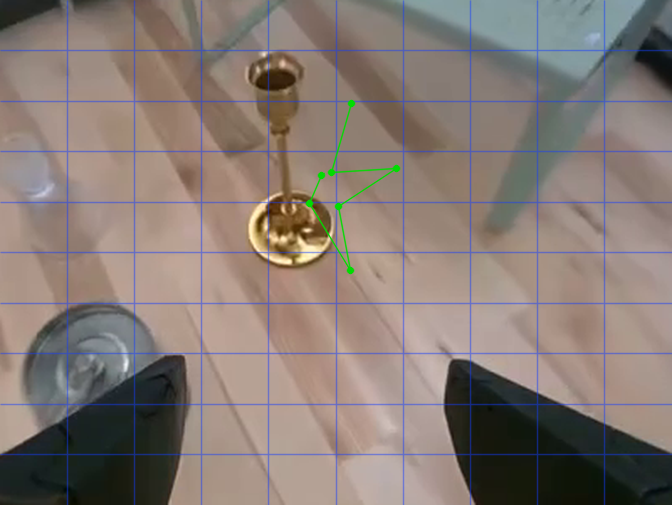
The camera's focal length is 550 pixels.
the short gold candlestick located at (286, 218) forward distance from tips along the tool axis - 32.0 cm.
